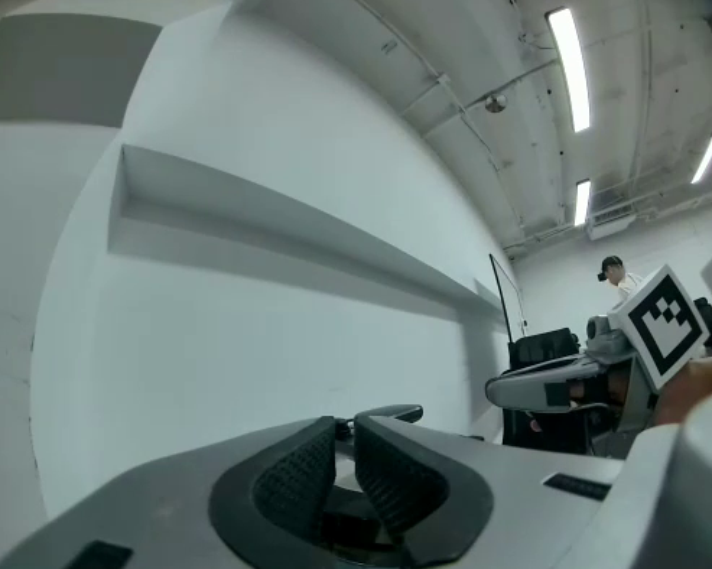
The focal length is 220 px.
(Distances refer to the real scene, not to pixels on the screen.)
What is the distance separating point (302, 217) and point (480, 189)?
2.932 meters

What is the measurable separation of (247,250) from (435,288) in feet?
3.157

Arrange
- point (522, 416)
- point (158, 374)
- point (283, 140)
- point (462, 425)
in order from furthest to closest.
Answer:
point (462, 425) → point (522, 416) → point (283, 140) → point (158, 374)

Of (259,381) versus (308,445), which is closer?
(308,445)

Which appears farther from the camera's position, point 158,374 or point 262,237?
point 262,237

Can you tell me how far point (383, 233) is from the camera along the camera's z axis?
70.5 cm

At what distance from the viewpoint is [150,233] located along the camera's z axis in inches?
14.10

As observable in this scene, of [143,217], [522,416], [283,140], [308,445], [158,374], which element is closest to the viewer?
[308,445]

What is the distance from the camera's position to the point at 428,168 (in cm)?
152.0

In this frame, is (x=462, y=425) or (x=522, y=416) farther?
(x=462, y=425)

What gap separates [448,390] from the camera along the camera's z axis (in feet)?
3.390

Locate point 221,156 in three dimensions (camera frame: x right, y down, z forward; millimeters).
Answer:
(-264, -268, 371)

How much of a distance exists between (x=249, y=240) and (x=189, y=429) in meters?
0.460

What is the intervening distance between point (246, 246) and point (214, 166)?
212 mm

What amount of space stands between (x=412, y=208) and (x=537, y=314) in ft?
14.389

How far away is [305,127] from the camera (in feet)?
2.003

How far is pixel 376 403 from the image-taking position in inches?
25.87

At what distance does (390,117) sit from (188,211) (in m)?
1.537

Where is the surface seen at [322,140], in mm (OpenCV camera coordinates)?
(-99, -468, 648)

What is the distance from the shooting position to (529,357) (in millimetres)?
919

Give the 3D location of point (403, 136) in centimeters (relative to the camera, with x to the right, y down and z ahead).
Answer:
(34.4, -104.7, 140.9)

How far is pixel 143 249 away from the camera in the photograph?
340 mm

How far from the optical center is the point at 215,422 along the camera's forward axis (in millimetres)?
335
